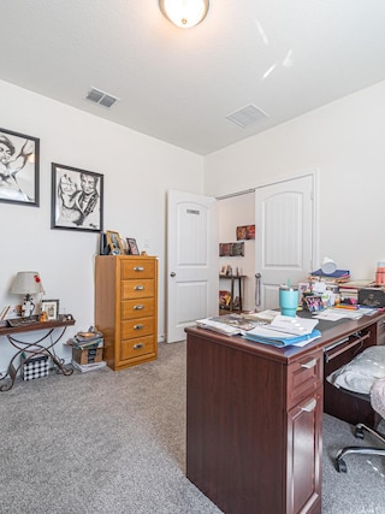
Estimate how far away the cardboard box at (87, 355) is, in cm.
275.0
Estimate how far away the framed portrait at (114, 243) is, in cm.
312.7
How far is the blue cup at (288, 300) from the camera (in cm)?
151.9
